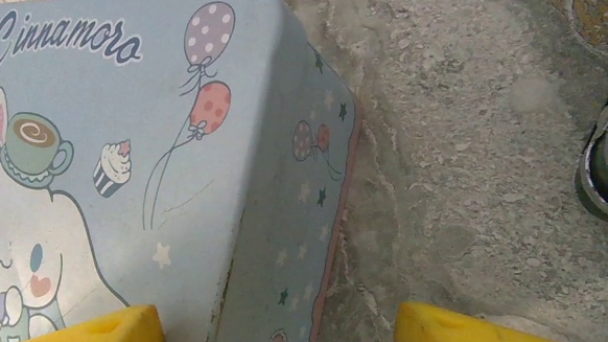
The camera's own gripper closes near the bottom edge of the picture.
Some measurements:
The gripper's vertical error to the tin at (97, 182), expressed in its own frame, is 0.8 inches up.
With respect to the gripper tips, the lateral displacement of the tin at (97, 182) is 2.0 inches to the left.
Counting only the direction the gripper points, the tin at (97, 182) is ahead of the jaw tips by 1.2 inches.
